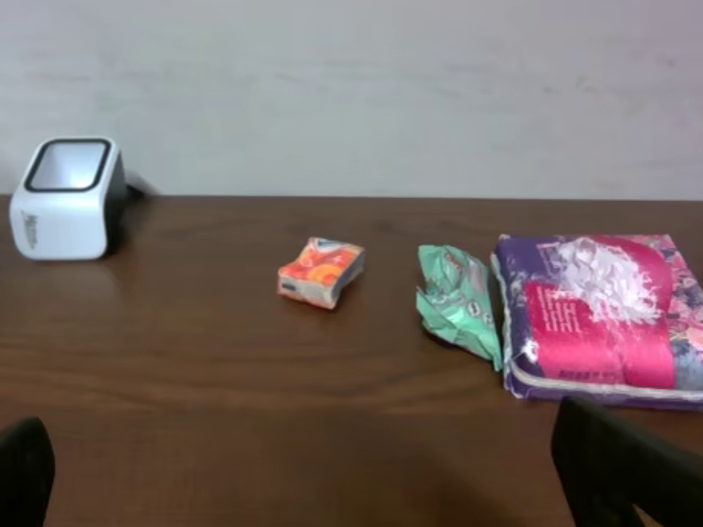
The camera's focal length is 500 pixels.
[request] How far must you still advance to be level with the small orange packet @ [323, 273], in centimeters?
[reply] 29.6 cm
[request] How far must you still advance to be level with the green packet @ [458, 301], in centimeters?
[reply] 24.7 cm
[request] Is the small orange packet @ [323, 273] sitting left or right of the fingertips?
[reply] right
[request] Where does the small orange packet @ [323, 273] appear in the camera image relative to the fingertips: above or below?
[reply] above
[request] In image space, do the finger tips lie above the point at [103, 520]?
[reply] yes
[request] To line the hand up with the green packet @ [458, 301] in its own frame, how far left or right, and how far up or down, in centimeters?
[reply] 12.1 cm right / 9.8 cm down
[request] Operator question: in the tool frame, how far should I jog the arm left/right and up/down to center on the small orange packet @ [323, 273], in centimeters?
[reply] 2.6 cm right / 9.9 cm down
